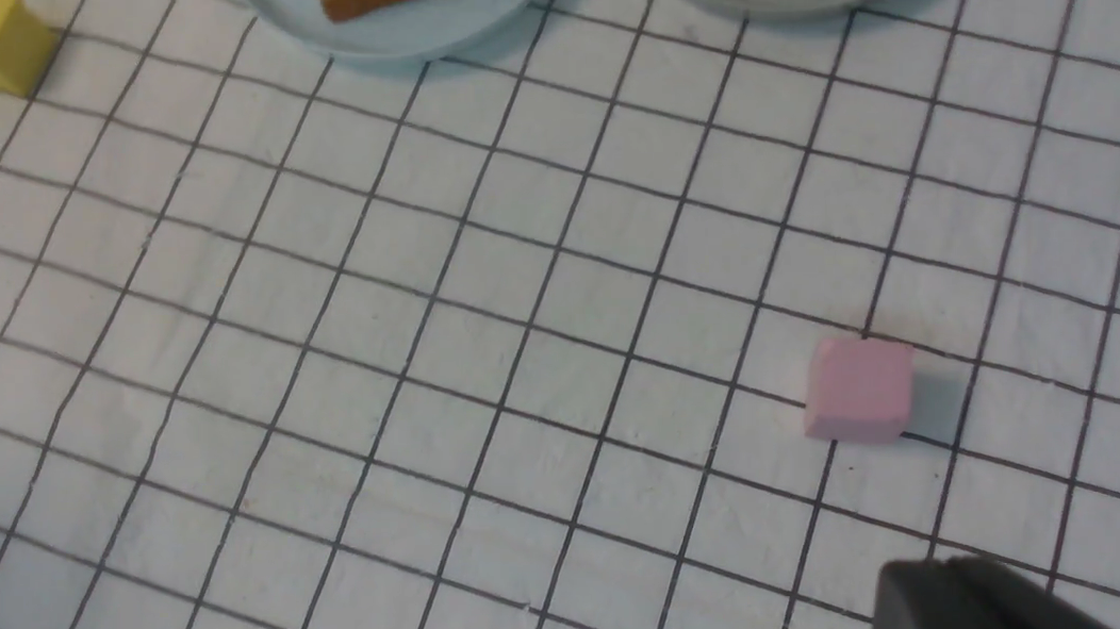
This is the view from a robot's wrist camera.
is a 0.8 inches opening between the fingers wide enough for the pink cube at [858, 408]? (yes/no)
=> no
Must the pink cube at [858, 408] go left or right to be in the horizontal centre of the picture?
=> left
